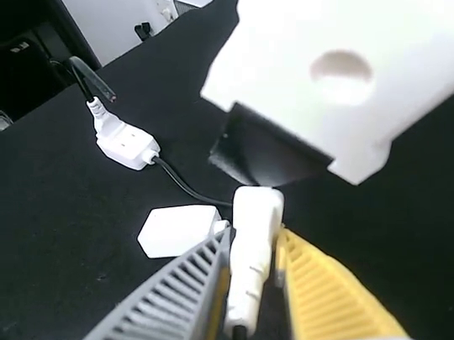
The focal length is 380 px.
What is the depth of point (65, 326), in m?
0.273
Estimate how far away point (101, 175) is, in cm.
39.1
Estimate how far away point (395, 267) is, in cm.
24.4
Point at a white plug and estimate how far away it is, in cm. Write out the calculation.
Position in the image: (254, 217)
Opposite edges: (230, 259), (271, 262)
Span in pixels = √((271 - 230)² + (262 - 259)²) = 41 px
Real span ≈ 1.2 cm
Distance = focal length × real span / span in pixels = 380 × 1.2 / 41 = 11.1 cm
